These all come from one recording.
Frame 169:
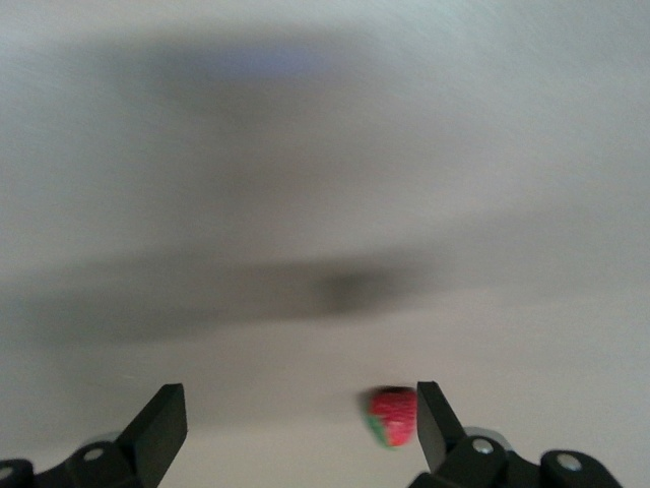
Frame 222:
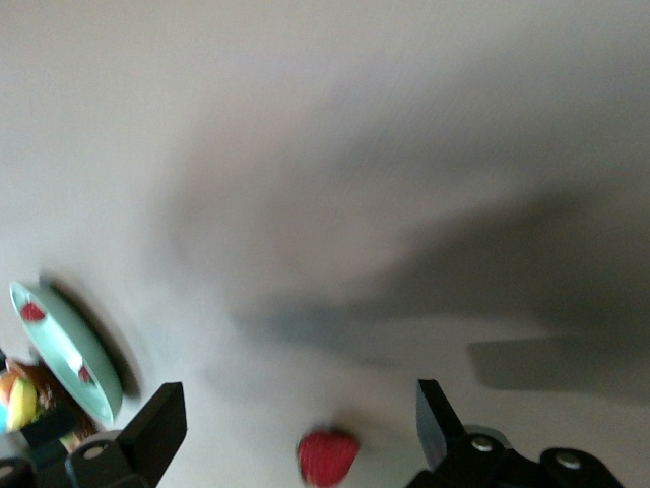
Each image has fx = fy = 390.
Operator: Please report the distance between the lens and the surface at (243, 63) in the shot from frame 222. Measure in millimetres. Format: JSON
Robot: {"result_mm": 154}
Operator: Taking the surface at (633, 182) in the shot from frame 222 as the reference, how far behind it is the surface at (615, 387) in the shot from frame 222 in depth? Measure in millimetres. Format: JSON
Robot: {"result_mm": 26}
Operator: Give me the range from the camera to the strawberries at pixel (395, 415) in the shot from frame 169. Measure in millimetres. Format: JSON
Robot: {"result_mm": 233}
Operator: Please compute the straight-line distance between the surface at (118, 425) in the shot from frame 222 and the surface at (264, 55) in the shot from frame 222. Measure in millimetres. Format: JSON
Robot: {"result_mm": 586}
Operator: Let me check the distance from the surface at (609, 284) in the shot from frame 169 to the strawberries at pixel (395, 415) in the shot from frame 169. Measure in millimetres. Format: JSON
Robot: {"result_mm": 141}
